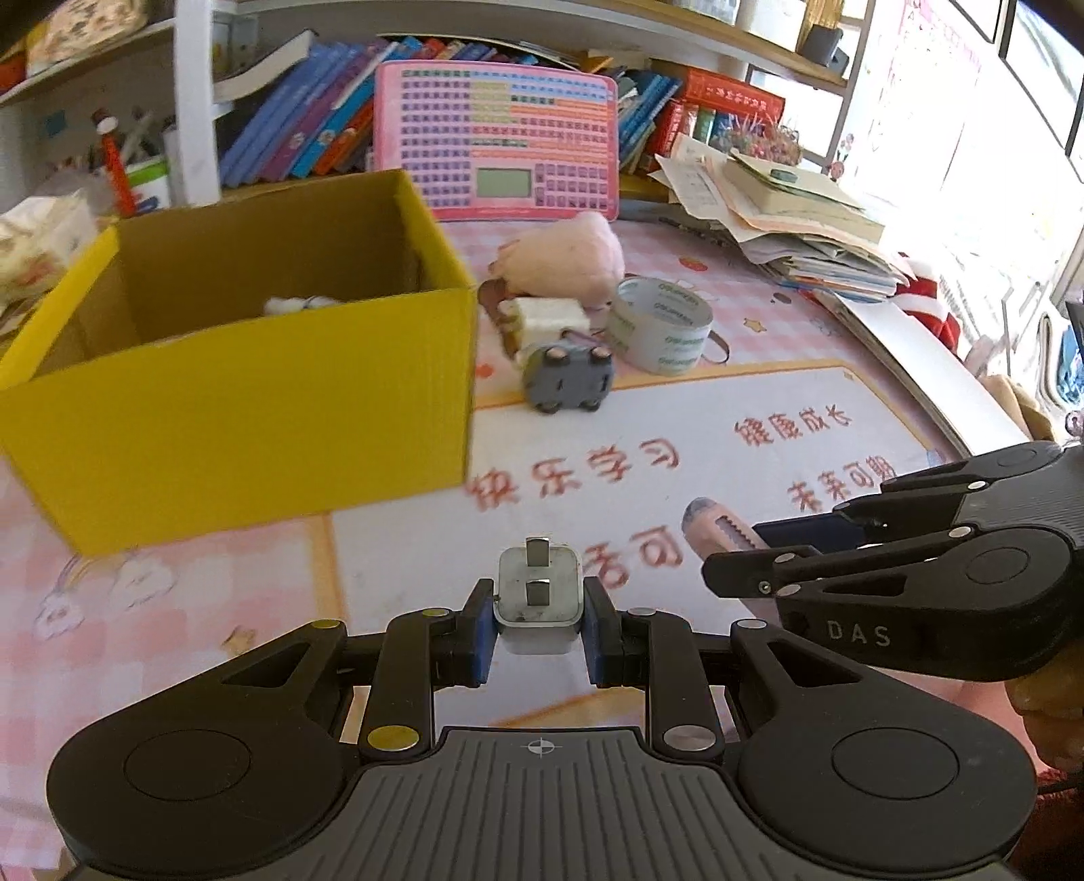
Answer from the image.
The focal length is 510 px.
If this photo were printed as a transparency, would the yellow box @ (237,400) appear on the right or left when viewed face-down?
right

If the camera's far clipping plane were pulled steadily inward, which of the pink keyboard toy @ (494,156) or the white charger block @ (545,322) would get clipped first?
the pink keyboard toy

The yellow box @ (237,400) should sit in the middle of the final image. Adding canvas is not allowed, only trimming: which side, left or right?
right

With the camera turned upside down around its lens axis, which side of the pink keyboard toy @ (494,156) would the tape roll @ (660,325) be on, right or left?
left

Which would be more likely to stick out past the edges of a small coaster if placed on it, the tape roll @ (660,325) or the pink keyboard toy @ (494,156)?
the pink keyboard toy

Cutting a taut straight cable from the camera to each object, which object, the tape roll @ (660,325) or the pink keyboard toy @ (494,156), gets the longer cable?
the pink keyboard toy

